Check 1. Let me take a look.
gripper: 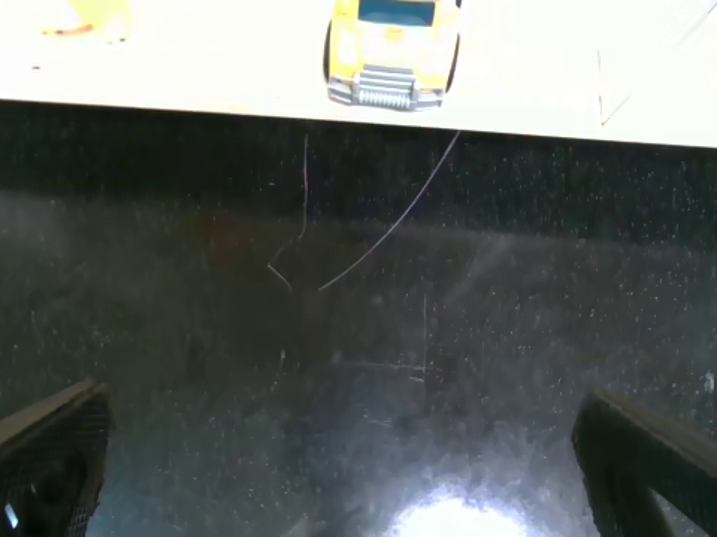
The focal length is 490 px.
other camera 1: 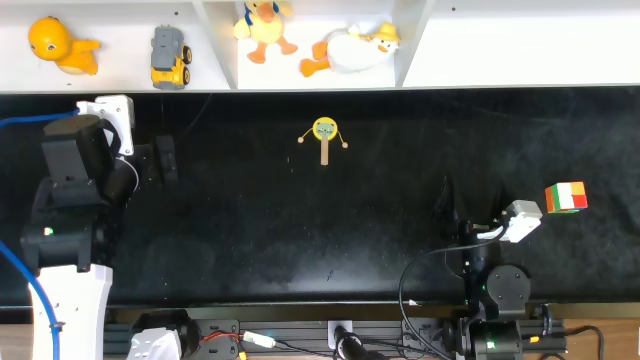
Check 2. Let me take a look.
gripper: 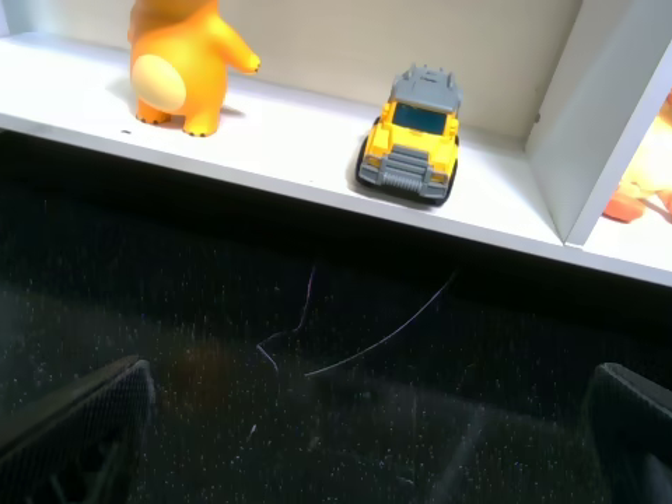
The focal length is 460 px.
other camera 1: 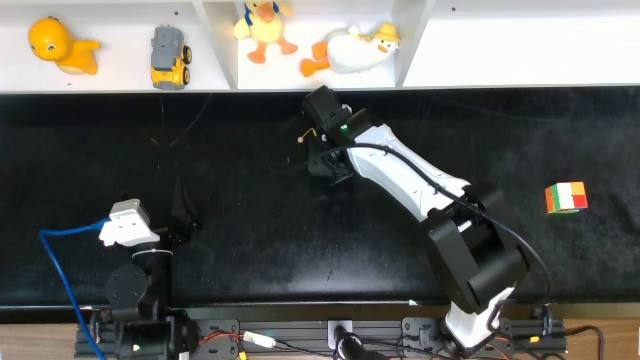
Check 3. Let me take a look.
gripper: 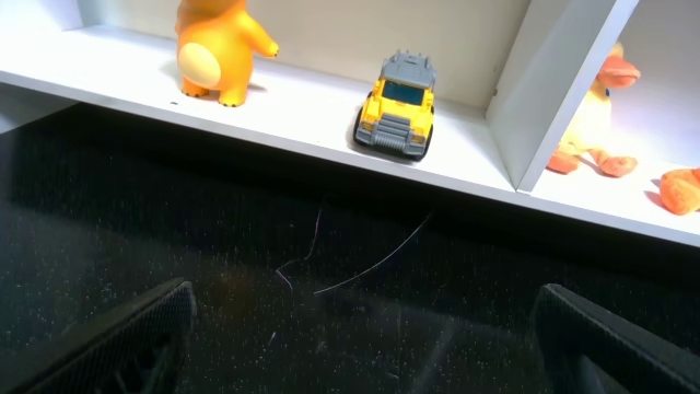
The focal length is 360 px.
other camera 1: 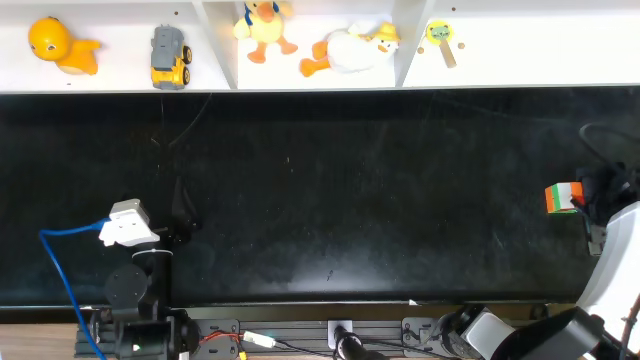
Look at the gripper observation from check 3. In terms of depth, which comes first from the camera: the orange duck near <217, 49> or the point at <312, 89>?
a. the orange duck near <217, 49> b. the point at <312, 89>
a.
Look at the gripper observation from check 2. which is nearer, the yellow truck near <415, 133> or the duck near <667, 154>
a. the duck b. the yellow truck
b.
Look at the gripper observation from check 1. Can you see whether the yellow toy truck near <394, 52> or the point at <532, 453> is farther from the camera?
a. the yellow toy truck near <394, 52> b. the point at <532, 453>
b.
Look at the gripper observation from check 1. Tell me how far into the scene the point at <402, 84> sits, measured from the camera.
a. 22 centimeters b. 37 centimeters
a.
